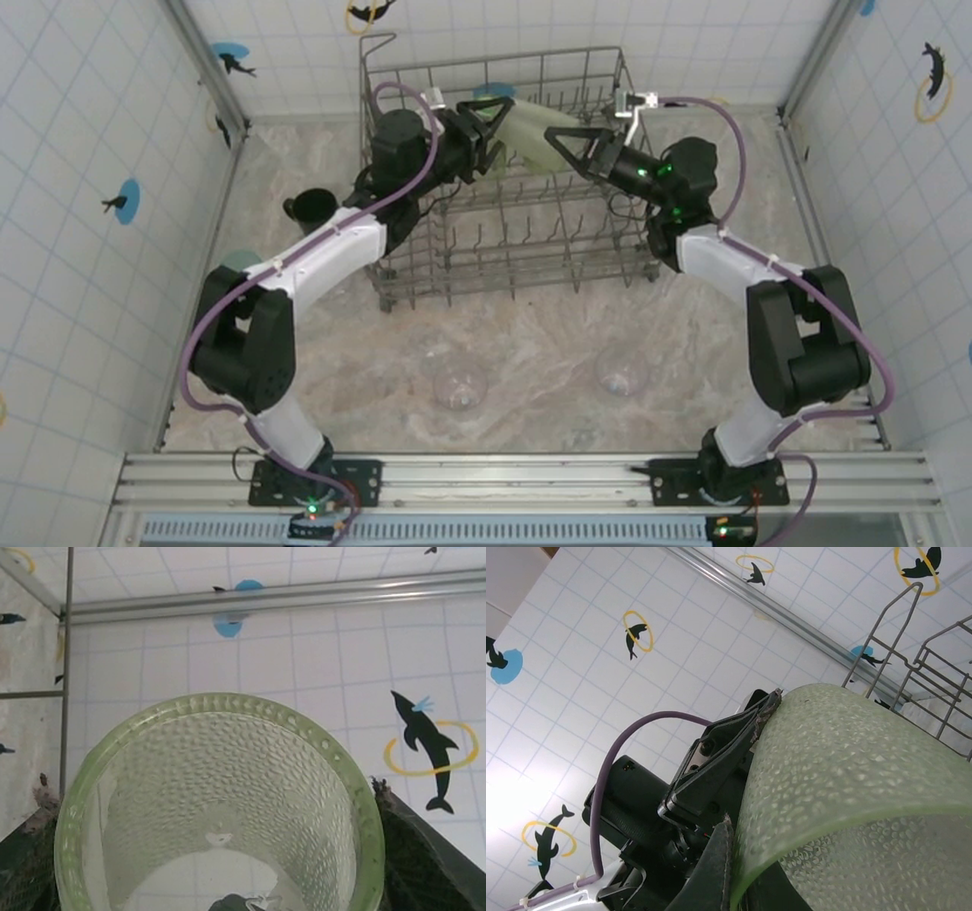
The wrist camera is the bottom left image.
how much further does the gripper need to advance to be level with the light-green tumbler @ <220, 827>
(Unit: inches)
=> about 0.9in
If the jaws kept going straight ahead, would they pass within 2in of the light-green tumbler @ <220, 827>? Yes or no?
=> yes
